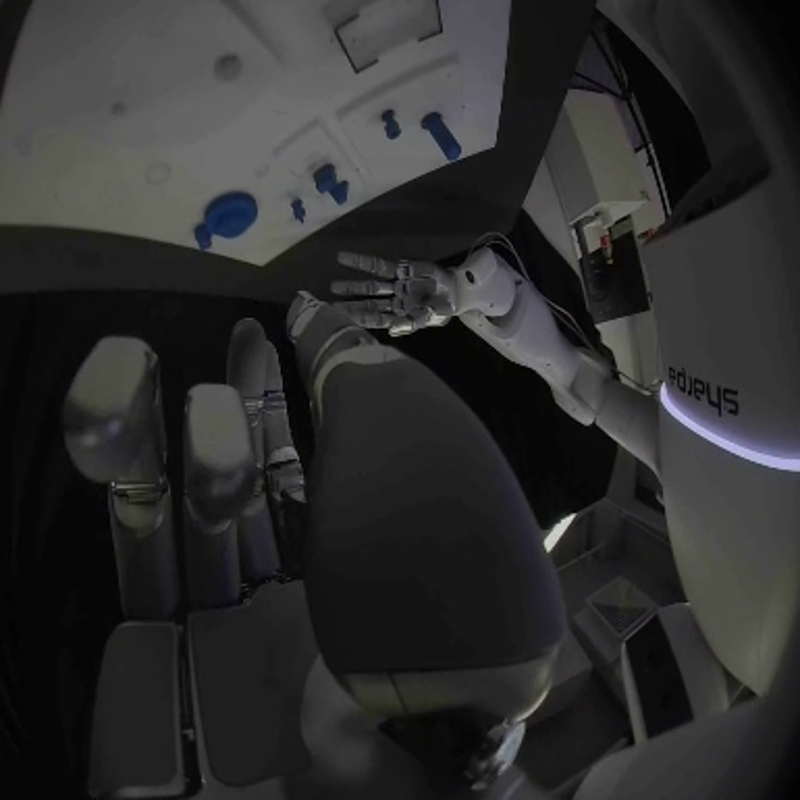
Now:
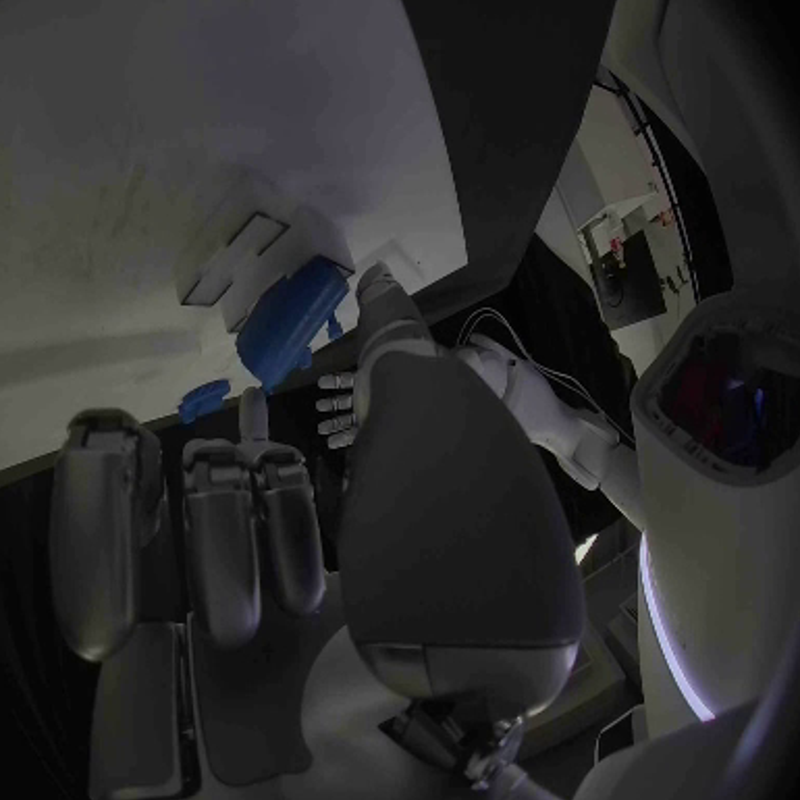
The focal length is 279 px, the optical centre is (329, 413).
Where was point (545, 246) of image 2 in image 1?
[539, 231]
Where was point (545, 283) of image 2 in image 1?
[535, 265]
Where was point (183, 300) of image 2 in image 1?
out of view
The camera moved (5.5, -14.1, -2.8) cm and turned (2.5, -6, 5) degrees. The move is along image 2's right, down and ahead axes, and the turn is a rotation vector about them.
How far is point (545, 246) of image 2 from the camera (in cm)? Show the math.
Match in image 1: (539, 231)
Lens distortion: too large to triangulate
Estimated depth ≈ 101.1 cm
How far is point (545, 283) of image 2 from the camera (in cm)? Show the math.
Match in image 1: (535, 265)
Lens distortion: too large to triangulate
Estimated depth ≈ 102.5 cm
